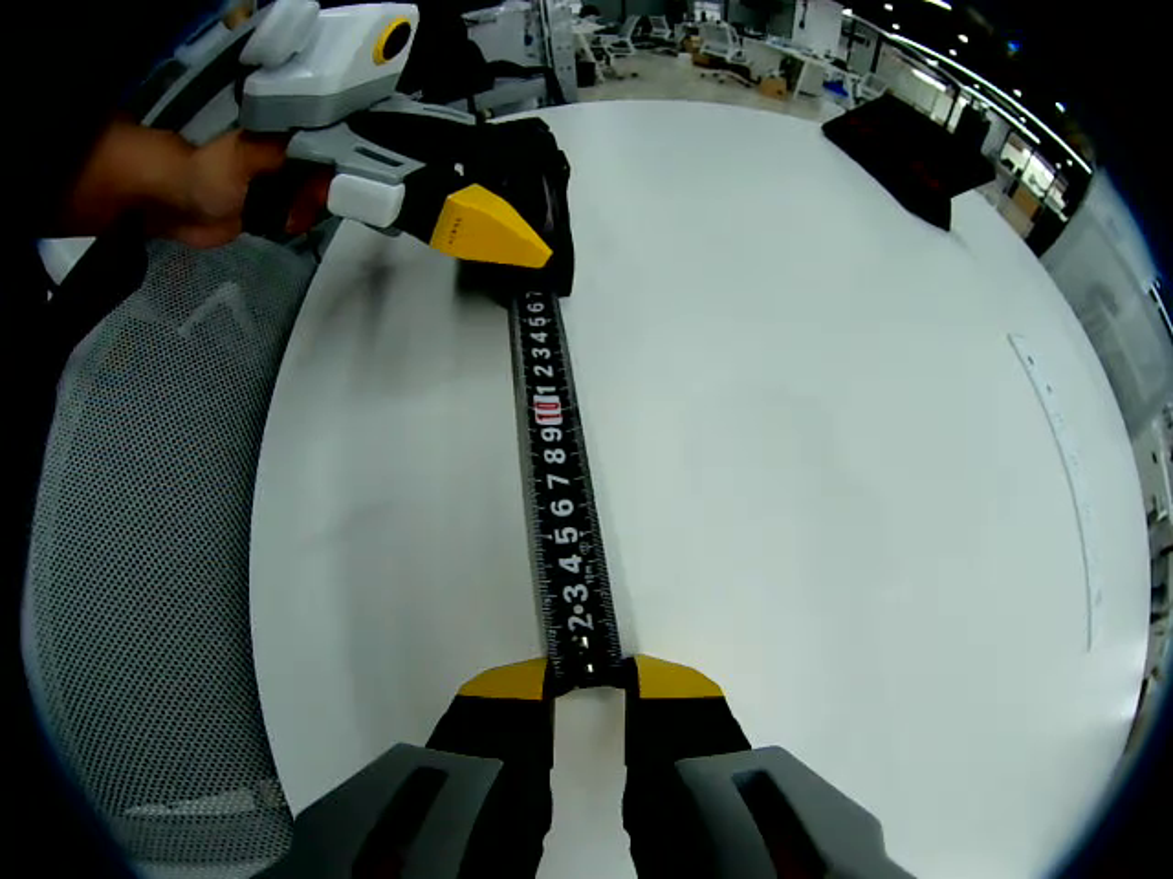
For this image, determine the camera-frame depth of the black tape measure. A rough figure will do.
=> 11cm
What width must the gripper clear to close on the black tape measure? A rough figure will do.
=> 2cm
